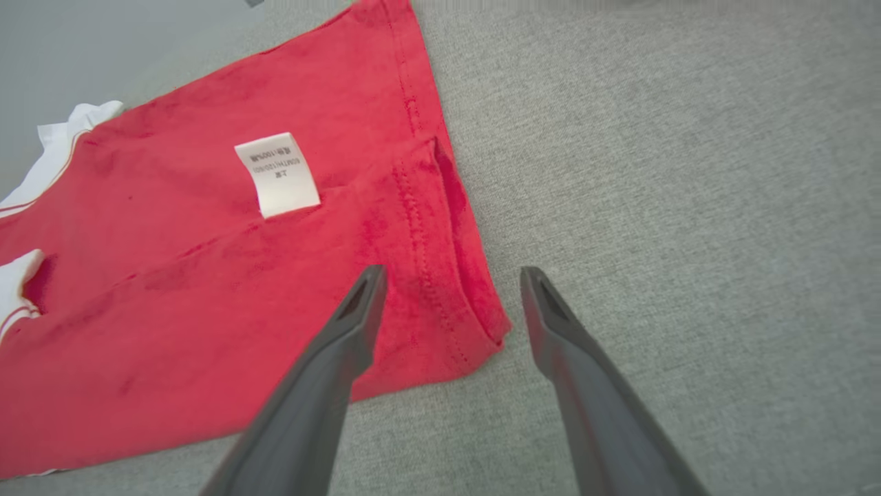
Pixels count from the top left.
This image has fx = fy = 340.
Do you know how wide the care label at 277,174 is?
~2.5 cm

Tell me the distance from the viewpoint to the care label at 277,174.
~14.6 cm

